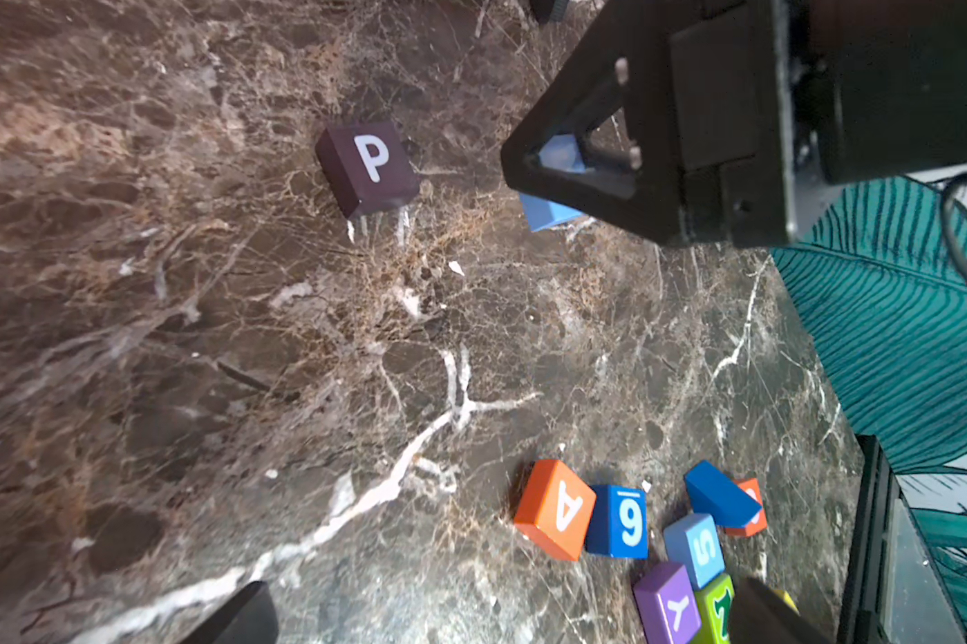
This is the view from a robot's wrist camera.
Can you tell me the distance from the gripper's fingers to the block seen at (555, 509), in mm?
106

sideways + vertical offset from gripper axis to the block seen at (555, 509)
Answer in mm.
right by 24 and down by 61

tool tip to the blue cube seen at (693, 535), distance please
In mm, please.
196

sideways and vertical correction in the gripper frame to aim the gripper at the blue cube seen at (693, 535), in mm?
right by 106 and down by 115

